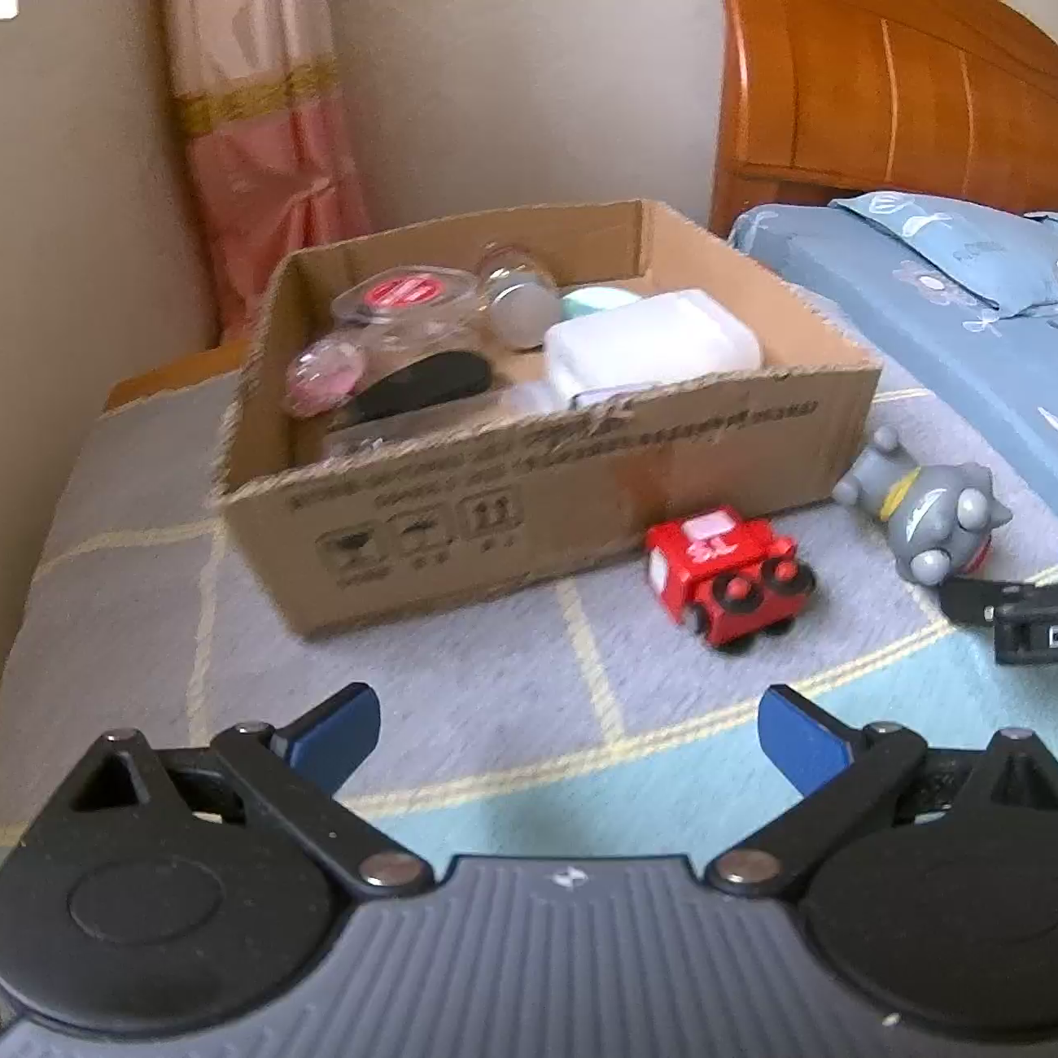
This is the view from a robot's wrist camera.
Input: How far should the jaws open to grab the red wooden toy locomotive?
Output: The red wooden toy locomotive: about 5.3 centimetres.
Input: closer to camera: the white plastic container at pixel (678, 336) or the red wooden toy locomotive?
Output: The red wooden toy locomotive is nearer the lens.
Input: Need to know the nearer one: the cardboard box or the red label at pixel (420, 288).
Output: The cardboard box is the nearer one.
